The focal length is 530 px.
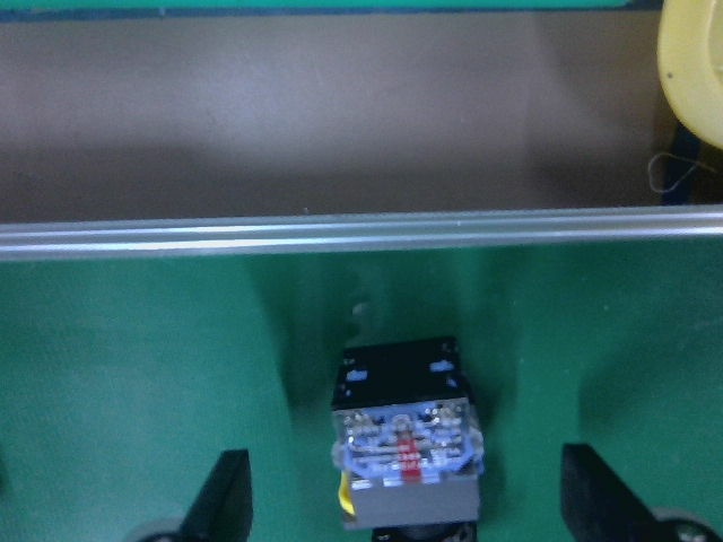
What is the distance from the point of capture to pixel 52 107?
19.5 cm

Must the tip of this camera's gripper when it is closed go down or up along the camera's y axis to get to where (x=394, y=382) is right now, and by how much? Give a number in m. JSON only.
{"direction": "up", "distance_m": 0.028}

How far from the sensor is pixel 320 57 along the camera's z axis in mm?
185

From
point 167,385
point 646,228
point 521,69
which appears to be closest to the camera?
point 646,228

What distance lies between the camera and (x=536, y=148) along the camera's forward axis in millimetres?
194

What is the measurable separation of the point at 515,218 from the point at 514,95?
6.4 cm

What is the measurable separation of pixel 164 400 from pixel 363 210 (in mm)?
99

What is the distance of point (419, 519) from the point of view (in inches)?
5.87

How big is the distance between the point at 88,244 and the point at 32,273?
0.018 m

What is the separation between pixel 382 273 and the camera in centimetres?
14.1

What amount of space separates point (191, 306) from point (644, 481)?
14.7 centimetres

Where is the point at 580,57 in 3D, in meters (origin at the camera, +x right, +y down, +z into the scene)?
(0.075, -0.074, 0.181)

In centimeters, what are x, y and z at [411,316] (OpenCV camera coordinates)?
(1.3, 1.3, 14.6)

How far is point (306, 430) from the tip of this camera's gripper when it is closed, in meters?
0.031

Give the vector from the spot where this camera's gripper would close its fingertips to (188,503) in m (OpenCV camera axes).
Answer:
(-0.070, 0.019, 0.014)

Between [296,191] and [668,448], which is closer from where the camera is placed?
[668,448]

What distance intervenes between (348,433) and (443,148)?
0.109 metres

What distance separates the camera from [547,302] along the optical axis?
14.2 cm

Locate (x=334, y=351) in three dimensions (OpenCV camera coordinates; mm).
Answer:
(-8, 23, 151)

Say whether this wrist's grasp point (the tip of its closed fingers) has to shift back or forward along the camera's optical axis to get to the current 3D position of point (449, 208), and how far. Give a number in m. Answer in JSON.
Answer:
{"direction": "forward", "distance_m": 0.044}

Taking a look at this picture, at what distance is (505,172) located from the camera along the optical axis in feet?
0.650

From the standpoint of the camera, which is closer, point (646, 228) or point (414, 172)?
point (646, 228)

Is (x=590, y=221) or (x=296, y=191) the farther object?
(x=296, y=191)

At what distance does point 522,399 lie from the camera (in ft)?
0.504

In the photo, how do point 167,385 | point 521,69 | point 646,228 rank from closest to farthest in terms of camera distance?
point 646,228
point 167,385
point 521,69

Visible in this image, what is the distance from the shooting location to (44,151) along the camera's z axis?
0.201 m

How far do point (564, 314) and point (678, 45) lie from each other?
0.280 feet
